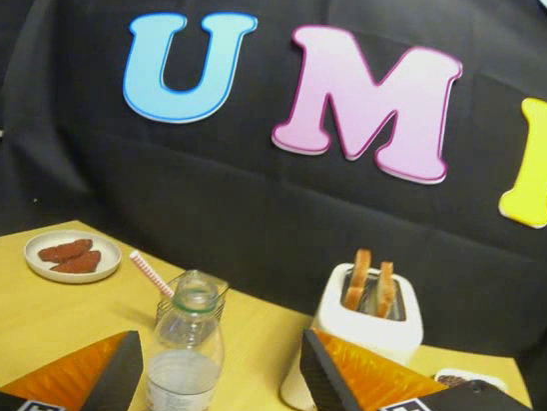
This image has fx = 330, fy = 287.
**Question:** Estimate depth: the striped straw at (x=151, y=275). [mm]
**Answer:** Maybe 422mm.

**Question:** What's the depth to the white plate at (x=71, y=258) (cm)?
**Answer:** That's 56cm.

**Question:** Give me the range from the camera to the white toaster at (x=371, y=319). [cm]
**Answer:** Maybe 31cm.

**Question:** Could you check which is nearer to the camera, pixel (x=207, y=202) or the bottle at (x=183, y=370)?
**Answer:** I'd say the bottle at (x=183, y=370).

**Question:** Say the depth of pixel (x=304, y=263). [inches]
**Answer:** It's 26in away.

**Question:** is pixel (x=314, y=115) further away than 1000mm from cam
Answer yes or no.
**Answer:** No.

